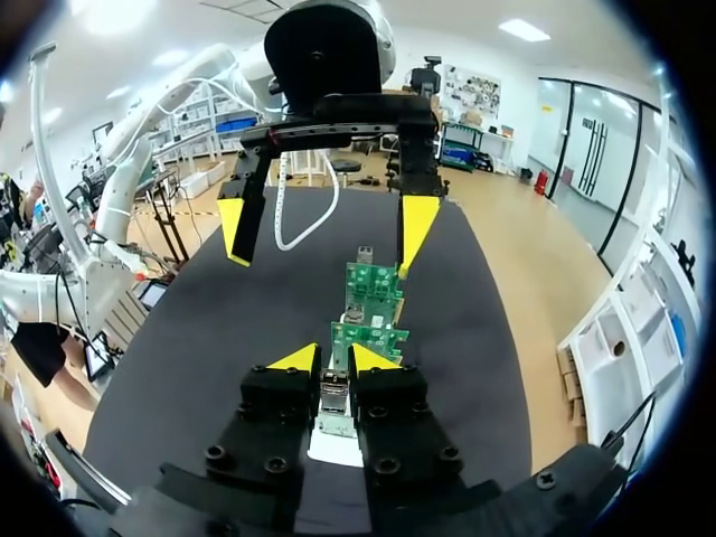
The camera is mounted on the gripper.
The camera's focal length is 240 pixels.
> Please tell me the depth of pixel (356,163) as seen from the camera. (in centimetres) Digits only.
211.5
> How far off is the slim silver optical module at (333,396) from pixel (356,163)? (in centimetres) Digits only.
223.6
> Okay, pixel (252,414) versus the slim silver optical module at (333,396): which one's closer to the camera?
pixel (252,414)
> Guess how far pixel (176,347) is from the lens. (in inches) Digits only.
11.9
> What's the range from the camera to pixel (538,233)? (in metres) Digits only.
1.970
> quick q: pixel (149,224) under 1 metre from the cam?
Nope.
